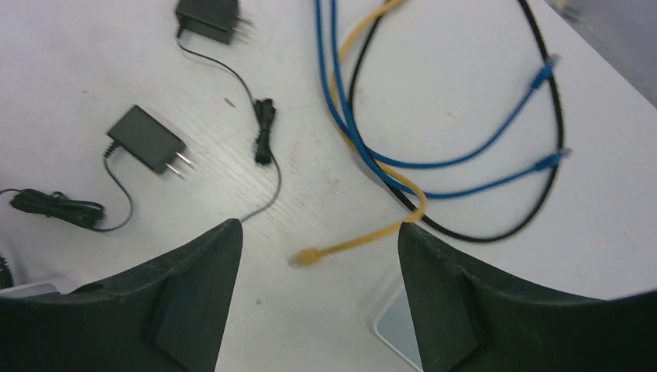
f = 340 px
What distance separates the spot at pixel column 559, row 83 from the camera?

Roughly 399 millimeters from the viewpoint.

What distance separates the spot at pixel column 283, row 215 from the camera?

Roughly 315 millimeters from the viewpoint.

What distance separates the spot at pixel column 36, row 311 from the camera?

Roughly 43 millimeters from the viewpoint.

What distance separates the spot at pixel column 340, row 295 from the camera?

Roughly 317 millimeters from the viewpoint.

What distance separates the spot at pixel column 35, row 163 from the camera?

Roughly 279 millimeters from the viewpoint.

